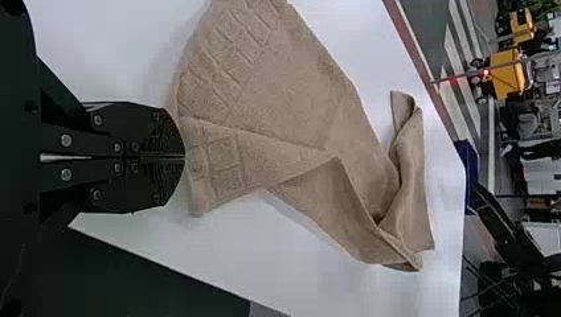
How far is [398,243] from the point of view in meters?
0.40

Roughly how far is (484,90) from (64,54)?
21.628 feet

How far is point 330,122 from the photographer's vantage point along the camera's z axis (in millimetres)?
399

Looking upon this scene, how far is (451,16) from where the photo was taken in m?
4.64

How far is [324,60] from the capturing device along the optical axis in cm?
39.6

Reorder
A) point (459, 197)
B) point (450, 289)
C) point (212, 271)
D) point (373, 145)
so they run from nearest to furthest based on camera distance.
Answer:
1. point (212, 271)
2. point (373, 145)
3. point (450, 289)
4. point (459, 197)

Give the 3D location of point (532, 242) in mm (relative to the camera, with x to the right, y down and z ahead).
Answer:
(441, 150, 497)

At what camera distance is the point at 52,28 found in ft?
0.60

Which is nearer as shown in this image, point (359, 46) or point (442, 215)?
point (359, 46)

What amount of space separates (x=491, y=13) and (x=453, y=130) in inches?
225.50

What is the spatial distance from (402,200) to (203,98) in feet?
1.18

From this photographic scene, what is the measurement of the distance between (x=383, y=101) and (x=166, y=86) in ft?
1.37

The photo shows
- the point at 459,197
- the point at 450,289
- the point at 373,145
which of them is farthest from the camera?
the point at 459,197

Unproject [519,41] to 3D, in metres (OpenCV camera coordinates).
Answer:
(6.081, -2.956, 7.229)

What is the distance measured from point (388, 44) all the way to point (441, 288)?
576 millimetres

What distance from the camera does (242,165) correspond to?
27.7 cm

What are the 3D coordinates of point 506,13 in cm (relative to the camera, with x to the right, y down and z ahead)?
(602.9, -384.7, 758.9)

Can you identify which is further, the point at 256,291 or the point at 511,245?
the point at 511,245

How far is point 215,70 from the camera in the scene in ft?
0.89

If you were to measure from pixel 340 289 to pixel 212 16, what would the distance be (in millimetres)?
365

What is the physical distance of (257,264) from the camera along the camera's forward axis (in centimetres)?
28.8

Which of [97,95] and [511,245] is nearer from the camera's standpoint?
[97,95]

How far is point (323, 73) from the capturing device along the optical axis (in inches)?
15.66
